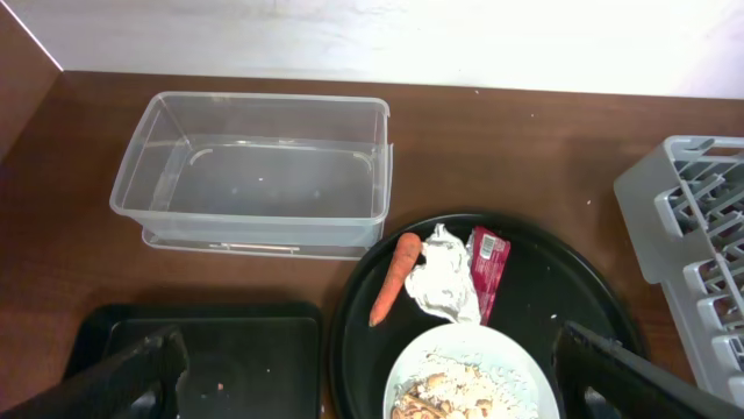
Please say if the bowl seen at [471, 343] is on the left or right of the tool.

Right.

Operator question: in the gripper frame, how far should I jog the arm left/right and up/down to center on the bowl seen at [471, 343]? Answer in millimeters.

Right by 116 mm, down by 264 mm.

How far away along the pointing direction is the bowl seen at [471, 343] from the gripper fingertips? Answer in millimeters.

259 mm.

